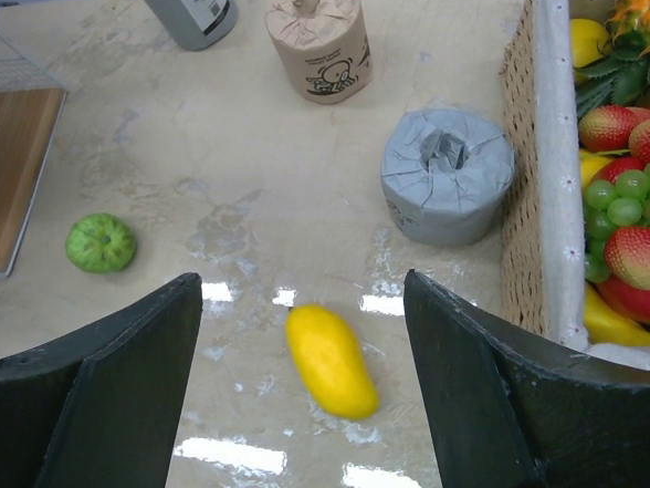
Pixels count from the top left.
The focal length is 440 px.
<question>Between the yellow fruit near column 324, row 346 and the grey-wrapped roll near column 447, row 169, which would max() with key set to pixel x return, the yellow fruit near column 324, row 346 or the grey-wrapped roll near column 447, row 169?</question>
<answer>the grey-wrapped roll</answer>
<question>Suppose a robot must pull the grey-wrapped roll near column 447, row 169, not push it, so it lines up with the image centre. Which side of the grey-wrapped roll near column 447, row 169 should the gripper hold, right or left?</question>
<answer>left</answer>
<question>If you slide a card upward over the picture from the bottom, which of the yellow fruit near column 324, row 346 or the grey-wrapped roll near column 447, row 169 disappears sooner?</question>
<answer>the yellow fruit</answer>
